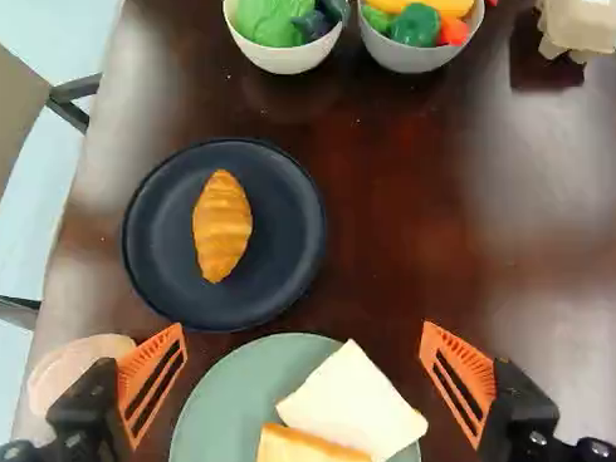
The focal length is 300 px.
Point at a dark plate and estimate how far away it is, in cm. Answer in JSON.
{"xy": [289, 234], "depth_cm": 38.1}
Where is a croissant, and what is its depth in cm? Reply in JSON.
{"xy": [223, 224], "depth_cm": 34.2}
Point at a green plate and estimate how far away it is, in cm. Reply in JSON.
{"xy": [203, 458], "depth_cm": 31.8}
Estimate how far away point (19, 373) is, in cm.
106.6
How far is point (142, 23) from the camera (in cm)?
47.7
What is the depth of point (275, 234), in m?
0.383
